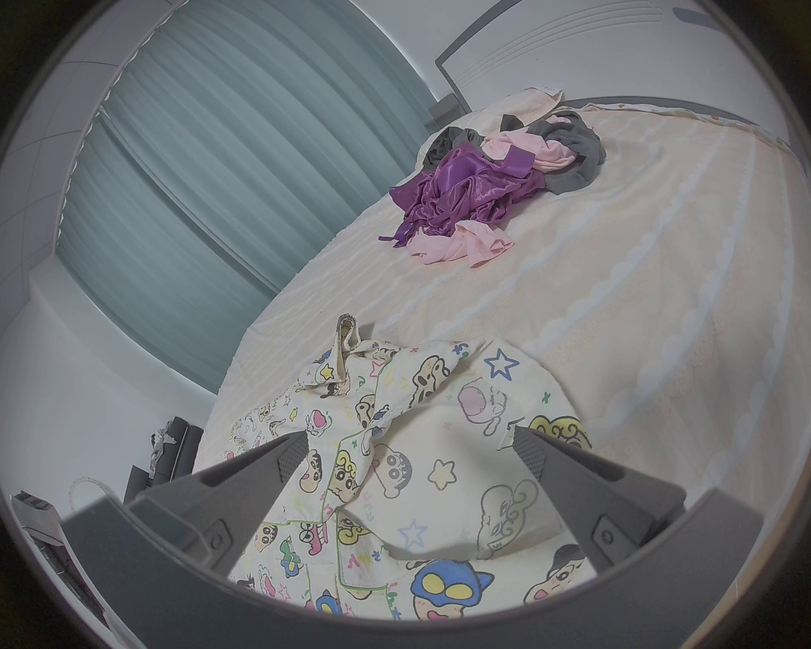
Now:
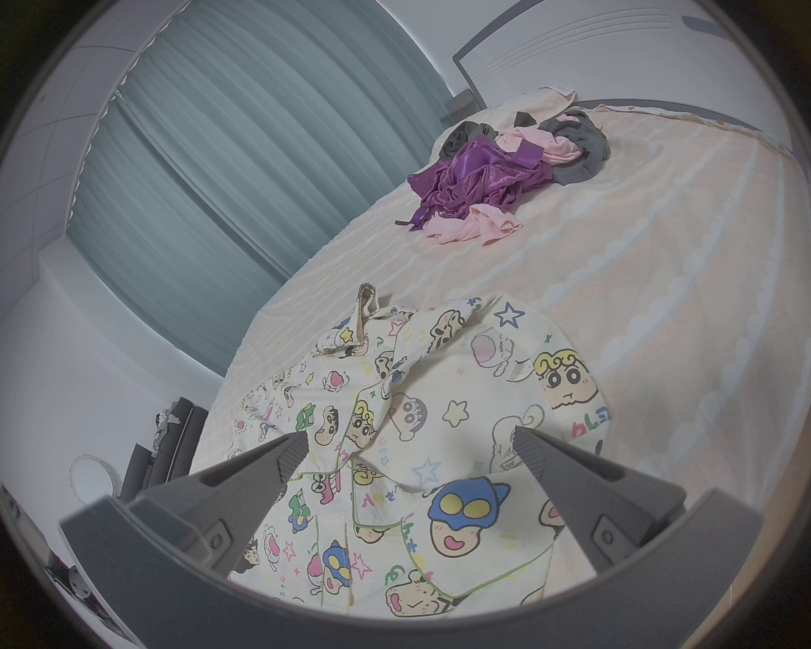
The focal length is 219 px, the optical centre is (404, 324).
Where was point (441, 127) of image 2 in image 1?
[425, 133]
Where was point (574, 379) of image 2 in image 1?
hidden
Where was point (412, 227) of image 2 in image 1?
[396, 243]
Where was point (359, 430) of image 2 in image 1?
[342, 483]
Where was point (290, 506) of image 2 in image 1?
[281, 550]
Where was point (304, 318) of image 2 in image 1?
[289, 342]
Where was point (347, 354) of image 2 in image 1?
[330, 391]
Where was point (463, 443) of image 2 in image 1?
[450, 508]
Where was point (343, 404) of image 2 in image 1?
[326, 450]
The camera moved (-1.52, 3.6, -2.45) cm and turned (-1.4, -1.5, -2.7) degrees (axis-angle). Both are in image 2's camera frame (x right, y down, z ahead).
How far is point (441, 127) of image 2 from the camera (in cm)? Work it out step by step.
In image 1: (425, 133)
Lens distortion: too large to triangulate
Depth ≈ 120.5 cm
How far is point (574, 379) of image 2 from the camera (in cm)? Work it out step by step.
In image 1: hidden, so can't triangulate
Depth ≈ 11.0 cm
